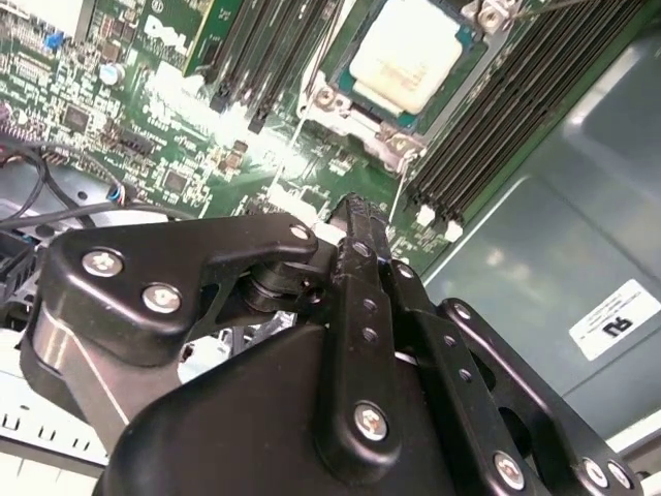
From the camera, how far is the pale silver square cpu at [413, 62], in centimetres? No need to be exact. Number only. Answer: 19
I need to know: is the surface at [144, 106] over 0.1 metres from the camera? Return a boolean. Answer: True
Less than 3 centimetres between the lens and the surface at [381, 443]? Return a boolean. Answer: False
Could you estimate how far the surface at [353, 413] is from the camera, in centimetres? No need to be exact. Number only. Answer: 6
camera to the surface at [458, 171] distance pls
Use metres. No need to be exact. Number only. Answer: 0.23
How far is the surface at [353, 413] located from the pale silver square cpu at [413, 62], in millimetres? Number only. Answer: 178
